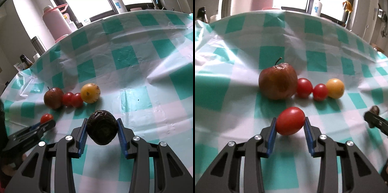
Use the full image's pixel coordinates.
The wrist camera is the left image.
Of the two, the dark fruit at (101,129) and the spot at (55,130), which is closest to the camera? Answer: the dark fruit at (101,129)
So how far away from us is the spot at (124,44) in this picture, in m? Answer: 0.203 m
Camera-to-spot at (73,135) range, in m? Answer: 0.086 m
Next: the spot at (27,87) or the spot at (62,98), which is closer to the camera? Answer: the spot at (62,98)
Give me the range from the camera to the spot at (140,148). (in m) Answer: 0.057 m
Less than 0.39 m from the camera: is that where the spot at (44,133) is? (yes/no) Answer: yes
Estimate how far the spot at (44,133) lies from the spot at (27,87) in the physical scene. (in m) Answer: 0.227 m
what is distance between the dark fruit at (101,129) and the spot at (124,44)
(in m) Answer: 0.212 m
